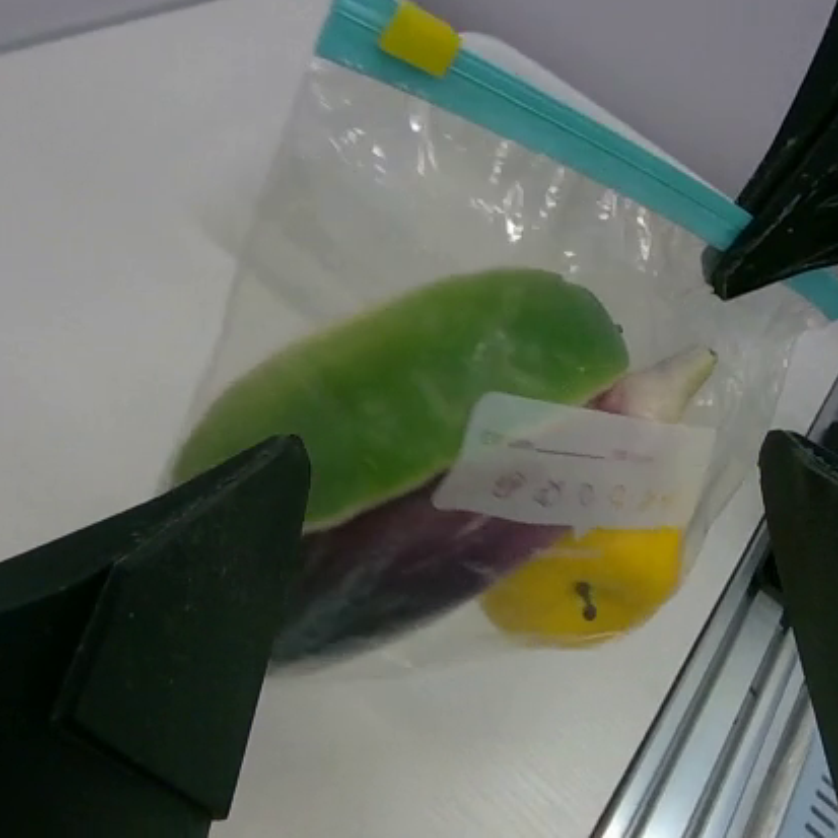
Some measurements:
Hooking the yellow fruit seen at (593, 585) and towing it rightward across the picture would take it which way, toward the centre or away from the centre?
Away from the centre
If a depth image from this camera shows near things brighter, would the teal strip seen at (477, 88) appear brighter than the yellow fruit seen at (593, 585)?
Yes
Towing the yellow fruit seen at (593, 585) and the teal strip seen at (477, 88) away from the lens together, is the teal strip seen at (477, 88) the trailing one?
Yes
